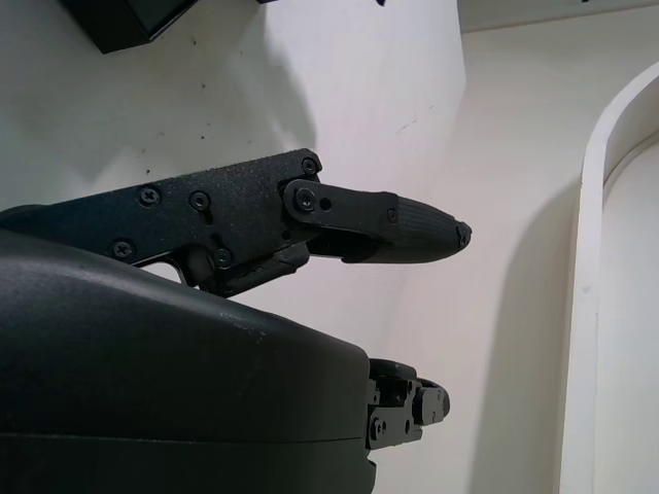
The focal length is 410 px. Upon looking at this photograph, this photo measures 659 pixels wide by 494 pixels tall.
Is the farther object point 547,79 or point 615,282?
point 547,79

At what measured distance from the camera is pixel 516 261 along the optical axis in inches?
41.51

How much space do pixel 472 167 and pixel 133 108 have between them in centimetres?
114.1

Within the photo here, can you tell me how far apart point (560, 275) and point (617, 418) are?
1.145 ft

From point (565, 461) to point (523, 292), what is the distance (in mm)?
489

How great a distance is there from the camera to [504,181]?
1162 mm

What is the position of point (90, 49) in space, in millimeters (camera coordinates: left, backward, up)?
(124, -201, 99)

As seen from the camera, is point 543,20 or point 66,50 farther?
point 543,20

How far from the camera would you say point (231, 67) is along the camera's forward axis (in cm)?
28.6

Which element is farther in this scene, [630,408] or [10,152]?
[630,408]

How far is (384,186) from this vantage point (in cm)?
56.9

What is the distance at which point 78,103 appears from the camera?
0.199 meters

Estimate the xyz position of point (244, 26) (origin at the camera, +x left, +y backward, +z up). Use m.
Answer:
(0.068, -0.292, 0.161)

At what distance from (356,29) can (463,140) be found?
0.931 meters

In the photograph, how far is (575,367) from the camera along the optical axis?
658mm

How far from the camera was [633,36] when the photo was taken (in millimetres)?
1201

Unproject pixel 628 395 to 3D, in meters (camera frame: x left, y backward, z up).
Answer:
(-0.558, -0.770, -0.284)

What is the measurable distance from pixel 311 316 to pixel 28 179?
0.298 m

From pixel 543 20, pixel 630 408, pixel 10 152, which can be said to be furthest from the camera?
pixel 543 20

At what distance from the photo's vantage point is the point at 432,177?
76.5 centimetres

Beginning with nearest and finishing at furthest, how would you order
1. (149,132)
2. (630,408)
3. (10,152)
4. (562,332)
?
(10,152)
(149,132)
(630,408)
(562,332)

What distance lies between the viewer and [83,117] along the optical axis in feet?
0.663

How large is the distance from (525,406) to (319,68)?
0.867 meters
